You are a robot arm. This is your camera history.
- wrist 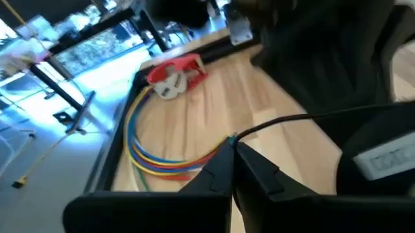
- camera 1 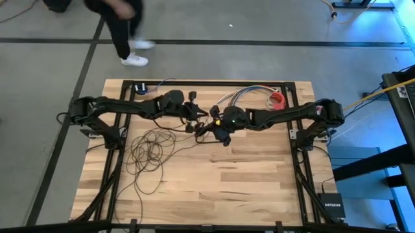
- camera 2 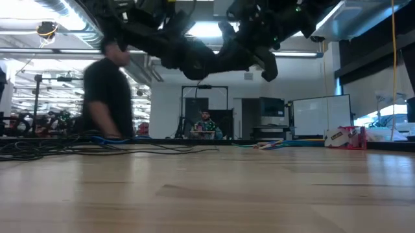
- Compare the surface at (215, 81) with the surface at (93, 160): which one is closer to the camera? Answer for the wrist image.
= surface at (215, 81)
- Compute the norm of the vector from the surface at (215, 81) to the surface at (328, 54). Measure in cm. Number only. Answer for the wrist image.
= 39
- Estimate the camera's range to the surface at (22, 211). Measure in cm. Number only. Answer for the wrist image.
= 176
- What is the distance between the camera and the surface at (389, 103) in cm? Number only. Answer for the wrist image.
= 9
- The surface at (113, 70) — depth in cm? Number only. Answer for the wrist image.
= 325
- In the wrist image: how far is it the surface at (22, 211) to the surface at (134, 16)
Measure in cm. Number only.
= 187
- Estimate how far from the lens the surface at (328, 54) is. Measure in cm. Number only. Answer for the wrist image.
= 10
